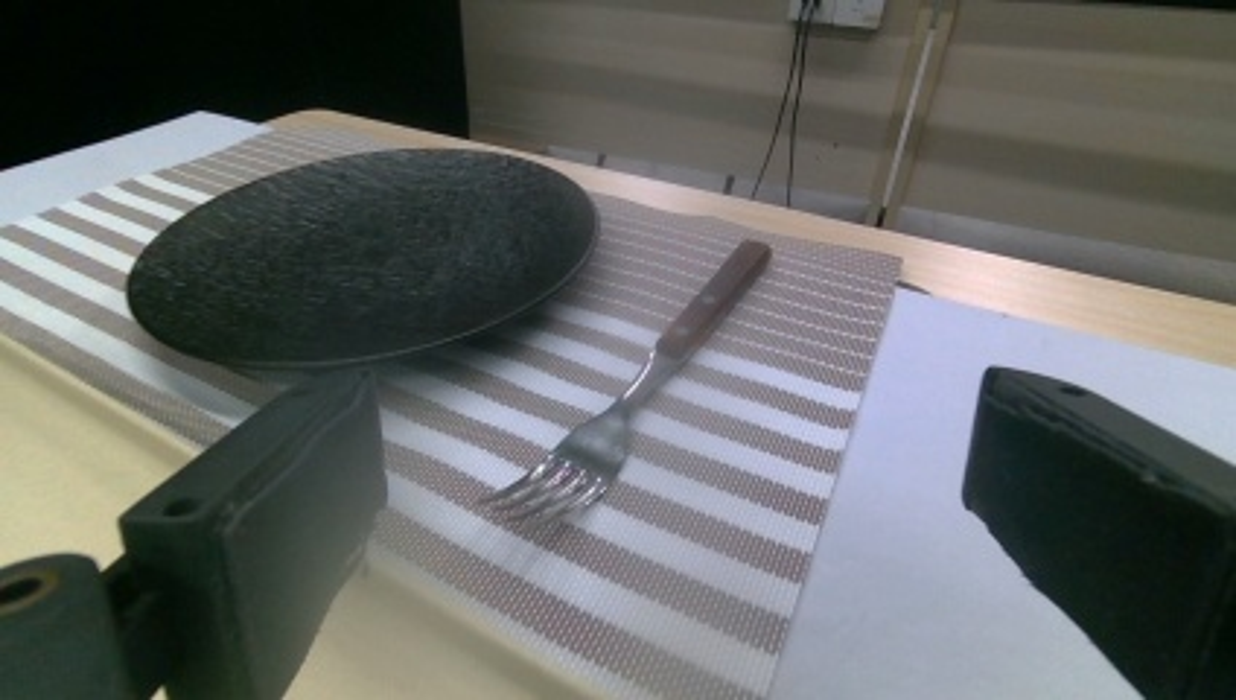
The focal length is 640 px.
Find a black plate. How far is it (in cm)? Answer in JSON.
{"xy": [357, 249], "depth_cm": 31.5}
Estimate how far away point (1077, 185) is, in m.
1.20
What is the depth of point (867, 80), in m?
1.25
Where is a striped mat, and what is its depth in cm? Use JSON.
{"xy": [759, 497], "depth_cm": 20.1}
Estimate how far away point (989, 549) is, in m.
0.18
